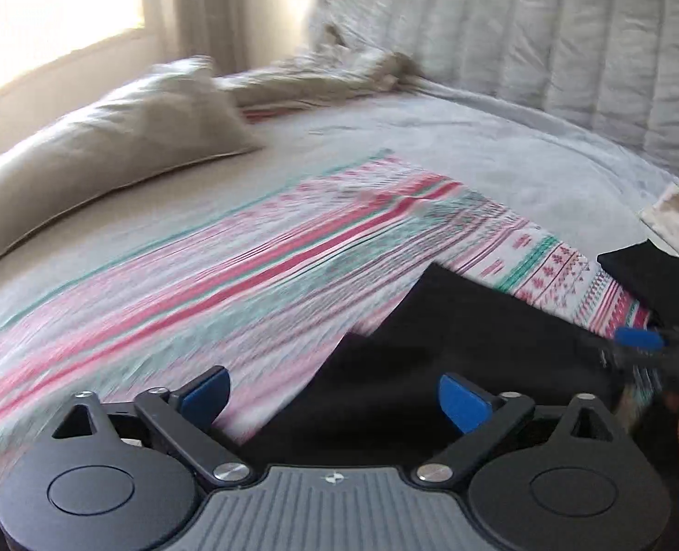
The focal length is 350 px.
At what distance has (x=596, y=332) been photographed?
0.227 metres

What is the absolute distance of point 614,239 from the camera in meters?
0.310

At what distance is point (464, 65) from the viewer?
32.68 inches

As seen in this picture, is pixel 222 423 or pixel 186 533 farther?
pixel 222 423

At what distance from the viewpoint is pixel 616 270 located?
0.273 meters

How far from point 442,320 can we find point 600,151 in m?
0.555

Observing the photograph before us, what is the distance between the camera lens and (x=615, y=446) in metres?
0.054

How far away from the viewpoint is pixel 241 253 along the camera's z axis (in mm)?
338

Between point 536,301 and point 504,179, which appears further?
point 504,179

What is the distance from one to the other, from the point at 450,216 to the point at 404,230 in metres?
0.056

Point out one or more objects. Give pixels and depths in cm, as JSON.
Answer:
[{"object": "black pants", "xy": [460, 347], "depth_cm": 23.3}]

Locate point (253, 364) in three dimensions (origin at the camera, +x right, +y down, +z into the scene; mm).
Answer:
(-63, 65, 240)

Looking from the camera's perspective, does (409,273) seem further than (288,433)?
Yes

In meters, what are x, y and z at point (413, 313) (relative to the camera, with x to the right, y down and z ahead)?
(0.057, 0.029, 0.262)

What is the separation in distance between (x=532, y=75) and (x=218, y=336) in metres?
0.971

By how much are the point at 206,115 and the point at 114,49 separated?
170.1 centimetres

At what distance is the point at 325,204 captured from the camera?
389mm

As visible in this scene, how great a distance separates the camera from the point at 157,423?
0.245 ft
